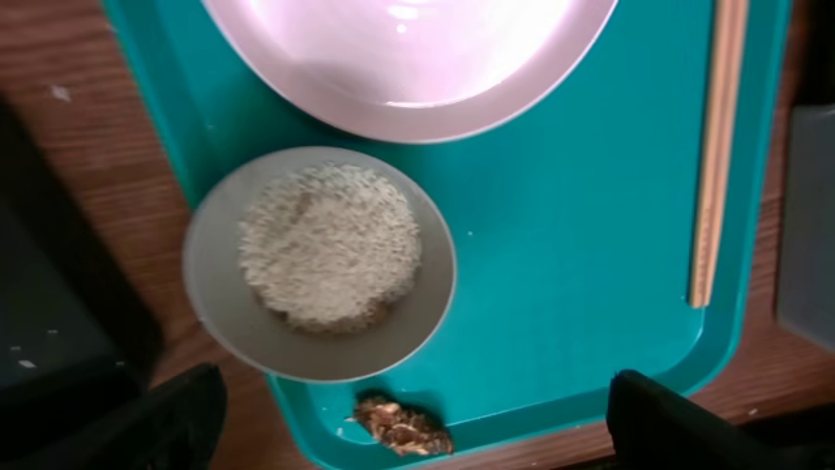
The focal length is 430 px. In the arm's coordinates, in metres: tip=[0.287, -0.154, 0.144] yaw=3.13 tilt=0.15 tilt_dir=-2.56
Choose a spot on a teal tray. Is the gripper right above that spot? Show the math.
Teal tray: pixel (561, 191)
Where the gripper would land: (384, 206)
Error right in the image: about 0.102 m
Error up in the image: about 0.003 m
Image right, in the arm's axes = (cos(yaw), sin(yaw)) = (cos(3.13), sin(3.13)) = (-1.000, 0.012)
Image up, in the arm's axes = (-sin(yaw), cos(yaw)) = (-0.012, -1.000)
Move = error right * image right + error up * image up = 0.102 * (-1.000, 0.012) + 0.003 * (-0.012, -1.000) = (-0.102, -0.002) m
Target = tip + move = (0.287, -0.154) + (-0.102, -0.002) = (0.185, -0.156) m
Length of the move = sqrt((-0.102)^2 + (-0.002)^2) = 0.102 m
Lined up (within 0.02 m)? 0.102 >= 0.02, so no
